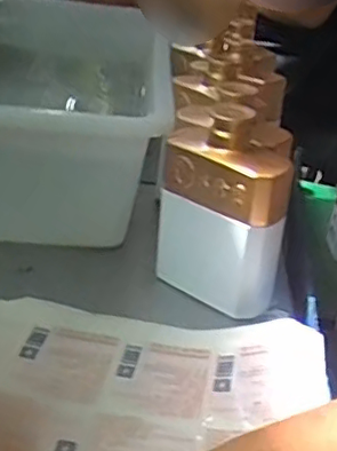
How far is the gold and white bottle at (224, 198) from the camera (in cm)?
56.4
